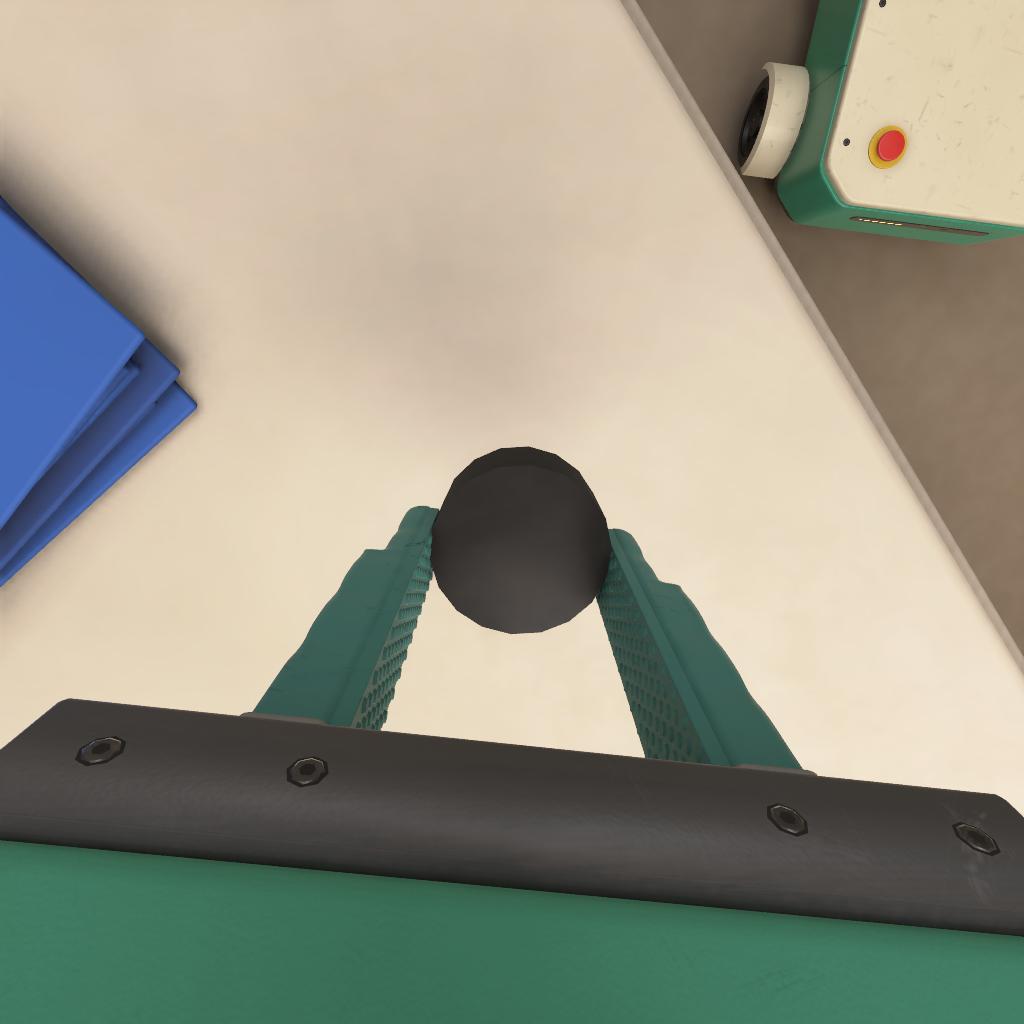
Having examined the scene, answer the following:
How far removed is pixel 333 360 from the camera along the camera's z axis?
0.942ft

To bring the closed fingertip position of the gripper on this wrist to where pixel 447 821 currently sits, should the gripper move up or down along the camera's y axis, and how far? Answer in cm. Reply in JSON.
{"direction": "down", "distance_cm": 2.1}

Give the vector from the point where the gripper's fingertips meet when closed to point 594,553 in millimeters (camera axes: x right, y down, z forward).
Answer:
(25, 0, -24)

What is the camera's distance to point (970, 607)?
0.331 metres

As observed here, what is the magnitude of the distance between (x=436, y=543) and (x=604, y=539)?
55 millimetres

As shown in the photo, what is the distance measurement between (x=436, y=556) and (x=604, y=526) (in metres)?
0.056

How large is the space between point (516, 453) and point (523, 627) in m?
0.060

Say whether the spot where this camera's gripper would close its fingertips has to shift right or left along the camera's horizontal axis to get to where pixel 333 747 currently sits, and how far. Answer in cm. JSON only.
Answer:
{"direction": "left", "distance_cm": 2.5}

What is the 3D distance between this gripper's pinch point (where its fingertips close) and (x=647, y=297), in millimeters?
152

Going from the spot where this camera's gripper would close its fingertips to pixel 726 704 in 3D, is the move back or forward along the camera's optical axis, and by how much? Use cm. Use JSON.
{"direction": "back", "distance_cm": 9.9}

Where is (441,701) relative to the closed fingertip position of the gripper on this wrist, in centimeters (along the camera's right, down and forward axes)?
(-4.6, 10.5, 14.4)

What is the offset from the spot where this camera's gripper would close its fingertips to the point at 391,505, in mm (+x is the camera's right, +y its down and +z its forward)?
(-69, -17, 104)

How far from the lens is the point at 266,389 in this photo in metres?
0.292

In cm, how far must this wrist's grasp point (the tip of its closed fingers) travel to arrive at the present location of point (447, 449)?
11.1

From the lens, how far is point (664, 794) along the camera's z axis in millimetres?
71

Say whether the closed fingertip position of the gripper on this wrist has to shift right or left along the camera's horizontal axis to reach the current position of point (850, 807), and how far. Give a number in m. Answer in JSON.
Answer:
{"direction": "right", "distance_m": 0.041}

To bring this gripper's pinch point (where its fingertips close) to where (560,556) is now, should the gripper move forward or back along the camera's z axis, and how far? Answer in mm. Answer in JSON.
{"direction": "back", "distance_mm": 27}

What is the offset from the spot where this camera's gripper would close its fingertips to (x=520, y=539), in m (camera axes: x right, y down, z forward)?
(0.001, -0.005, -0.028)

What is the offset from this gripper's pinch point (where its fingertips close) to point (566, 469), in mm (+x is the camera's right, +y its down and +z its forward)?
(16, -28, -18)

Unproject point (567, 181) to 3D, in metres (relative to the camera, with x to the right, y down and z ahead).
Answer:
(0.026, -0.154, 0.262)
